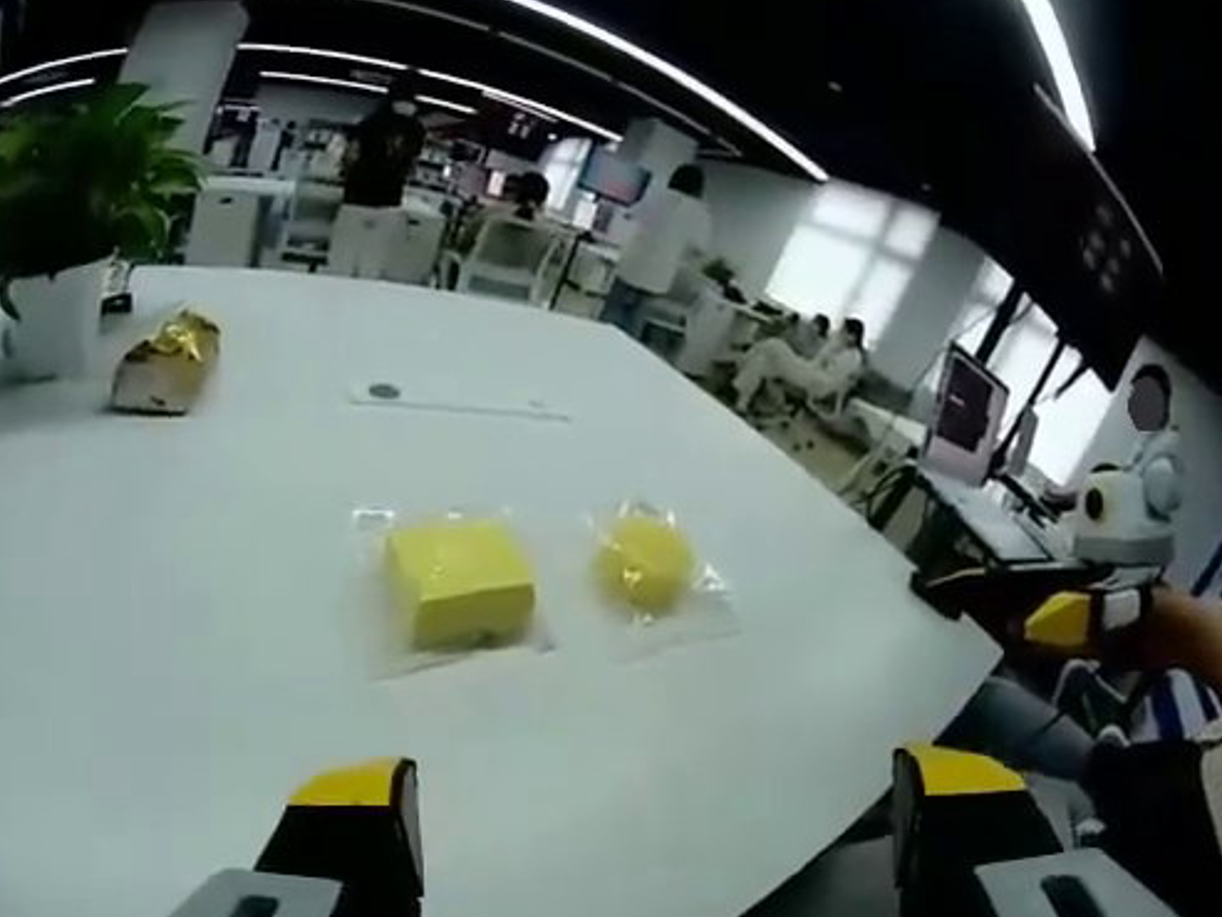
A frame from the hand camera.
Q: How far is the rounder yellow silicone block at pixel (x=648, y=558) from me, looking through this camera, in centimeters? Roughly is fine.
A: 42 cm
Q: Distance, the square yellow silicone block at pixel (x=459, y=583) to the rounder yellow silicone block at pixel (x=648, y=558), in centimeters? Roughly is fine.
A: 16 cm
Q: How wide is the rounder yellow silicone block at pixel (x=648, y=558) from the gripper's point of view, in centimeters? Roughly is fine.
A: 8 cm
